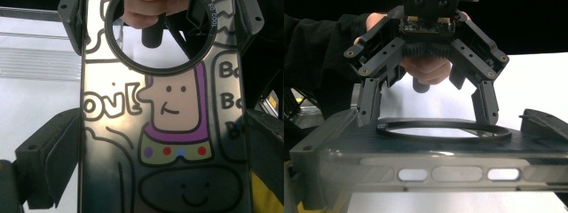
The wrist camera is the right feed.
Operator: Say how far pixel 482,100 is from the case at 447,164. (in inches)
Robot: 3.8 in.
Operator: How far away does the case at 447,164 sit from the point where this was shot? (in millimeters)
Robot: 60 mm.
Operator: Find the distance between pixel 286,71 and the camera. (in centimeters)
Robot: 30.5 cm.
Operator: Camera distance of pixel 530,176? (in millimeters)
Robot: 62 mm.
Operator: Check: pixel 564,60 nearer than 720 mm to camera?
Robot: Yes.
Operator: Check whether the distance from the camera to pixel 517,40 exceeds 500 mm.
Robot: Yes.
